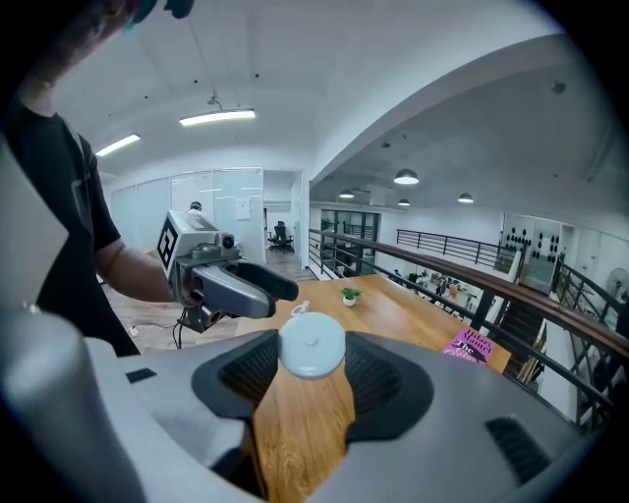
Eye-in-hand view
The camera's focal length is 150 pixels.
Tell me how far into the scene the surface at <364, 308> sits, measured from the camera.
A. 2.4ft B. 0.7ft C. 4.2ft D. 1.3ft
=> A. 2.4ft
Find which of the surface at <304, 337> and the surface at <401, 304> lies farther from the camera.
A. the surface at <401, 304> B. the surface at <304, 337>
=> A. the surface at <401, 304>
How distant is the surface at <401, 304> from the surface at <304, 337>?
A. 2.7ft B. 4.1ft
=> A. 2.7ft
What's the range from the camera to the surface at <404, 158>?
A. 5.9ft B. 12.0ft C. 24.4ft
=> B. 12.0ft
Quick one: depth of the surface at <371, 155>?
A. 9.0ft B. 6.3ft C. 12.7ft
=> C. 12.7ft
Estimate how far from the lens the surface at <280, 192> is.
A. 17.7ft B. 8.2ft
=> A. 17.7ft
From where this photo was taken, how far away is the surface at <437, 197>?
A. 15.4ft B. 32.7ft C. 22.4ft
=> A. 15.4ft
